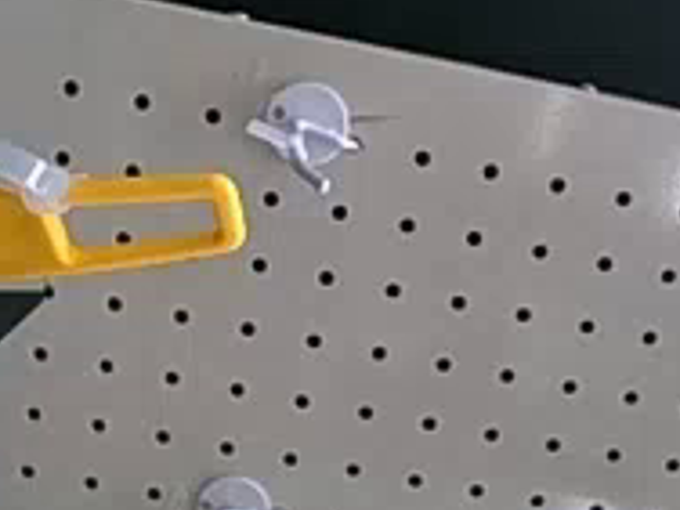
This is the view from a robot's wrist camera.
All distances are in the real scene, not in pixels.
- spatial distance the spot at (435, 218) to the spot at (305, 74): 81 millimeters
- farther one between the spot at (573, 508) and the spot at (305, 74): the spot at (573, 508)
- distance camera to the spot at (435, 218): 330 millimeters
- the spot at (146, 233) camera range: 332 millimeters
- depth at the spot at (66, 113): 319 millimeters
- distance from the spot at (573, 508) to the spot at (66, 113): 285 millimeters
